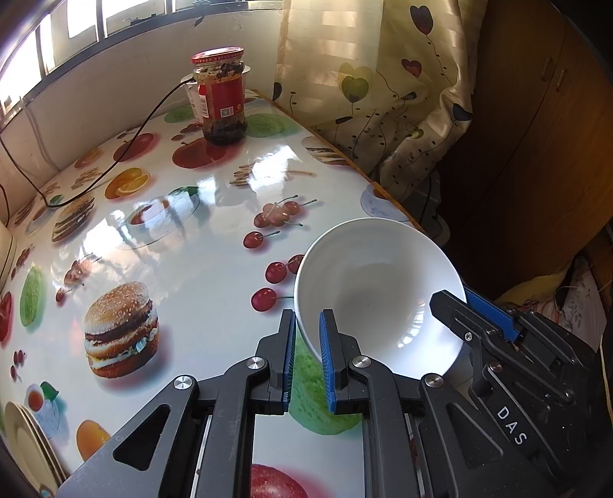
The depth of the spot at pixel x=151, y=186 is 0.241 meters.
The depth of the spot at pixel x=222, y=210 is 0.226 meters.
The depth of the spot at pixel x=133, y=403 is 0.123 meters.
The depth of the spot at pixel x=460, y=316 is 0.110 meters.
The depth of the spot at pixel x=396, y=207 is 0.245 meters.
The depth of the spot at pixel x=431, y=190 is 0.558 meters.
